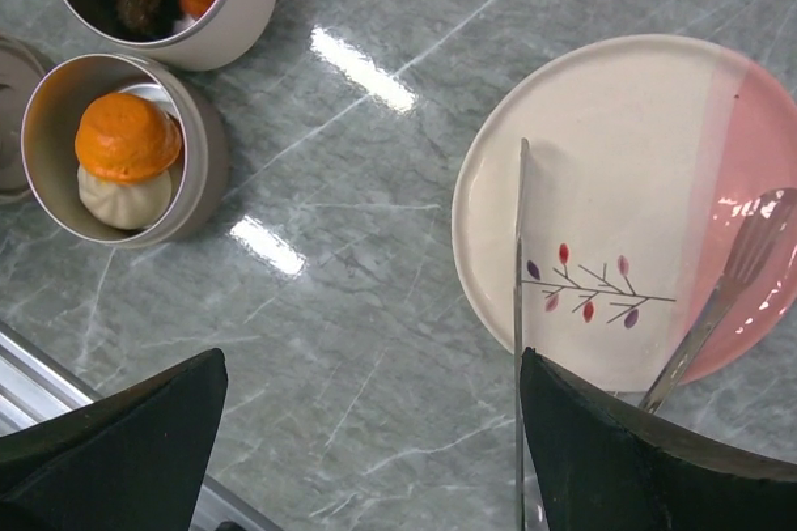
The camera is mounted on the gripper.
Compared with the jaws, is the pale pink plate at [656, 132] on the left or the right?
Right.
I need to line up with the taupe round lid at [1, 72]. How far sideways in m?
Left: 0.268 m.
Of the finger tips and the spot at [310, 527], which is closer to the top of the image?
The finger tips.
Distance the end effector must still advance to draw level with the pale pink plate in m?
About 0.187 m.
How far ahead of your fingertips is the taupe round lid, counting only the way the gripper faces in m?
About 0.267 m.
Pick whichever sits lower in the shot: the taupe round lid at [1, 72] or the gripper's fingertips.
The gripper's fingertips.
